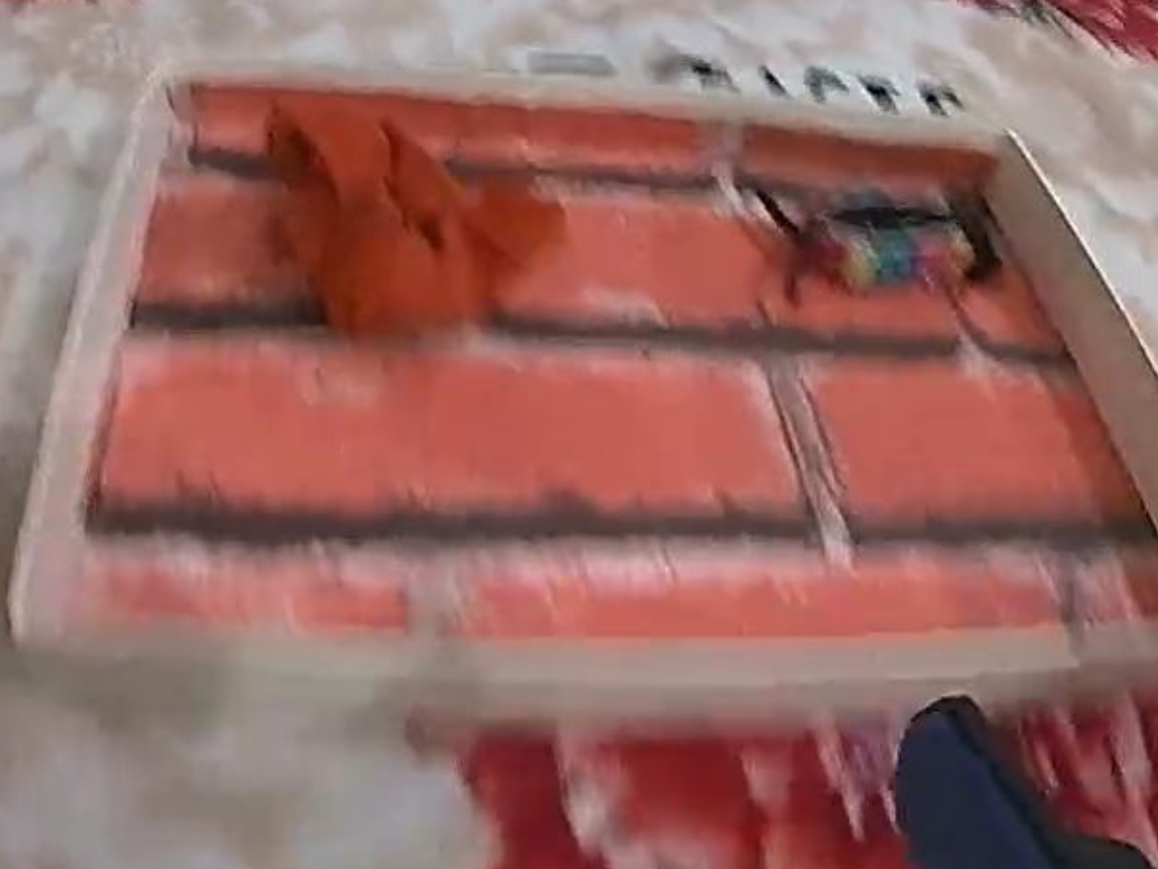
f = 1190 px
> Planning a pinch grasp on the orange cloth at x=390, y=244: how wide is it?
0.078 m
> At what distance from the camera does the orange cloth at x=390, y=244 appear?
0.346 m
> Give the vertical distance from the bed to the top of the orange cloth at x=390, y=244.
0.045 m
